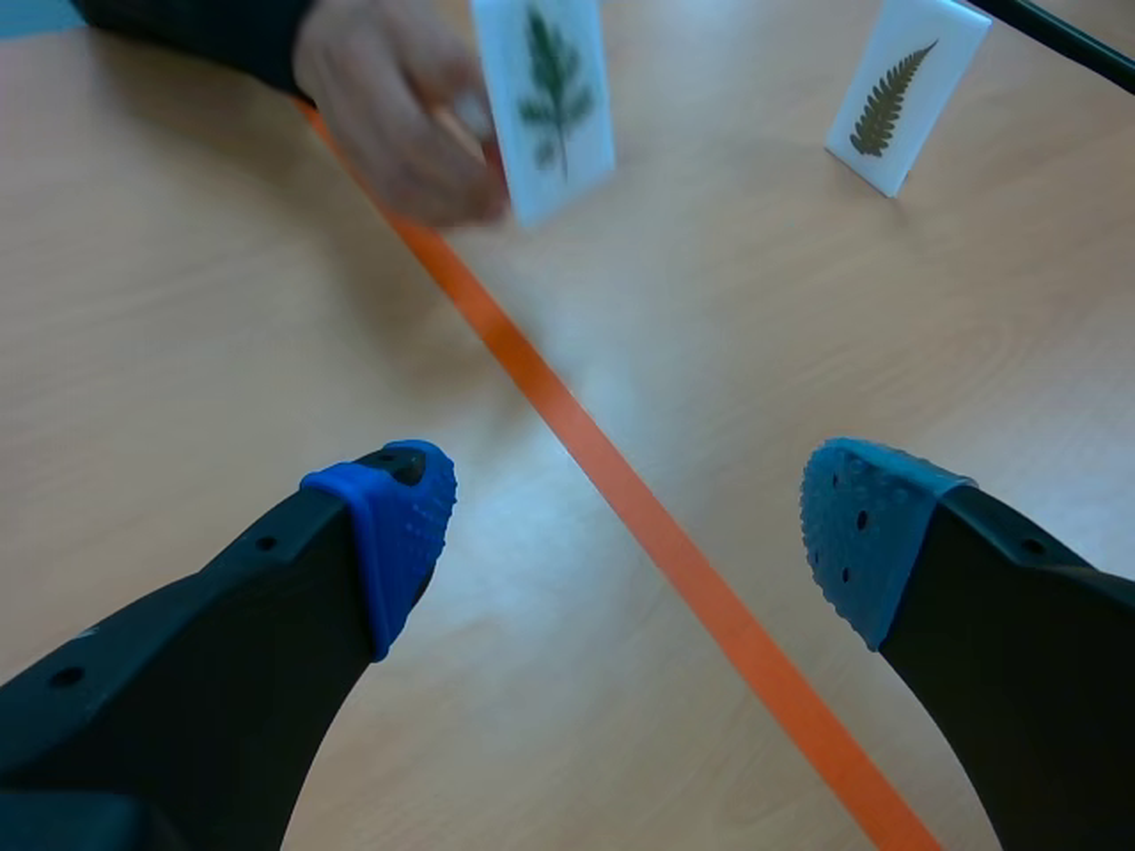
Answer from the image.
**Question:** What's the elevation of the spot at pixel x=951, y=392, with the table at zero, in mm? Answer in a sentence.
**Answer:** Its height is 0 millimetres.

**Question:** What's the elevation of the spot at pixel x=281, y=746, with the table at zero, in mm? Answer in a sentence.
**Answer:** Its height is 173 millimetres.

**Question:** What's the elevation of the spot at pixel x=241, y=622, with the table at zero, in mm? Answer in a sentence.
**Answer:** Its height is 190 millimetres.

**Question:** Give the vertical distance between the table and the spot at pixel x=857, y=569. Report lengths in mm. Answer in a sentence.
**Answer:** Its height is 167 millimetres.

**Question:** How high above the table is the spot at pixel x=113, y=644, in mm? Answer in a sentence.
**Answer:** It's 198 millimetres up.

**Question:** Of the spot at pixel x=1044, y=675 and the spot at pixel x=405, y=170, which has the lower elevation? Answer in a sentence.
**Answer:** It's the spot at pixel x=405, y=170.

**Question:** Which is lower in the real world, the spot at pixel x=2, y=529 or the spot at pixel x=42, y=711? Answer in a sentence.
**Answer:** It's the spot at pixel x=2, y=529.

